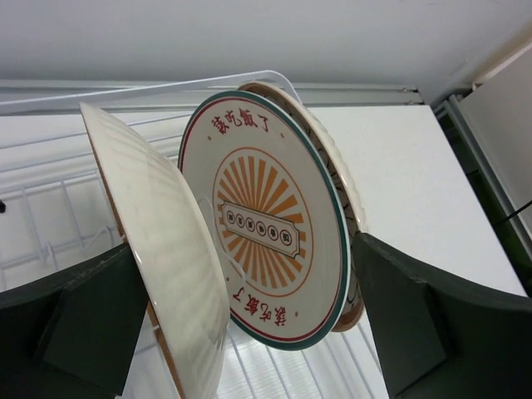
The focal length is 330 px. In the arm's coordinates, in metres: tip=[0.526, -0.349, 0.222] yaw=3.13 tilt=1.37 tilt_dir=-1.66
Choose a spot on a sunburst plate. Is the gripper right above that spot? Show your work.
Sunburst plate: pixel (266, 225)
Where the gripper would land: (185, 310)
Error right in the image ≈ 0.039 m
Error up in the image ≈ 0.049 m
Image right, in the arm's axes = (cos(yaw), sin(yaw)) = (cos(3.13), sin(3.13)) = (-1.000, 0.012)
Image up, in the arm's axes = (-sin(yaw), cos(yaw)) = (-0.012, -1.000)
Move = error right · image right + error up · image up = 0.039 · (-1.000, 0.012) + 0.049 · (-0.012, -1.000) = (-0.040, -0.049) m
New position = tip + move = (0.526, -0.349) + (-0.040, -0.049) = (0.486, -0.398) m
Length of the move = √((-0.040)² + (-0.049)²) = 0.063 m
Lined up (within 0.02 m)? 0.063 ≥ 0.02, so no
